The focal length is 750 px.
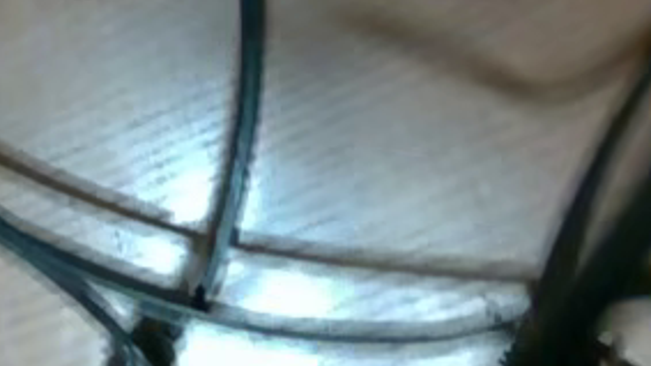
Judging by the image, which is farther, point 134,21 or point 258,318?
point 258,318

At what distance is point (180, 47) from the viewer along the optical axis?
0.473 ft

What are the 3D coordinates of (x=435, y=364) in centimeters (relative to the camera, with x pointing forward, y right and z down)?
(18.6, 2.5, 4.2)

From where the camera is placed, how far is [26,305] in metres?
0.169

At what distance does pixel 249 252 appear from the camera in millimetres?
167

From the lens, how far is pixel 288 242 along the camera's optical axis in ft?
0.548

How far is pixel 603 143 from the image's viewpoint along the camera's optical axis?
0.533ft

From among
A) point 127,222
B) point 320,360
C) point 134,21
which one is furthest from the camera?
point 320,360

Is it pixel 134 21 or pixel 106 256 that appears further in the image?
pixel 106 256

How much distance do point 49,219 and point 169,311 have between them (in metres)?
0.035

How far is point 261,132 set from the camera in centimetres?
15.4

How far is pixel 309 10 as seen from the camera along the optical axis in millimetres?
144

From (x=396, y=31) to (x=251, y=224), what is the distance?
0.052 metres

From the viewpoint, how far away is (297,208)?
0.536ft

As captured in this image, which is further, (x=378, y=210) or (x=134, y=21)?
(x=378, y=210)

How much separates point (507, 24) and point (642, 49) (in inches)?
1.05

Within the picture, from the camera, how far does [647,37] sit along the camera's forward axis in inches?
6.01

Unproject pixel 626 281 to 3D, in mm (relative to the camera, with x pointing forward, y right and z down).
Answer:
(178, 64, 21)

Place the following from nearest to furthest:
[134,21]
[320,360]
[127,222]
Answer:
[134,21] < [127,222] < [320,360]

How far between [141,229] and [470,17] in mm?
81

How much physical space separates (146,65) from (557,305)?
105 mm

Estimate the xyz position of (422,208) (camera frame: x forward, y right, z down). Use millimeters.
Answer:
(166, 20, 5)

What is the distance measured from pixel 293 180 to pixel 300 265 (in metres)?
0.021
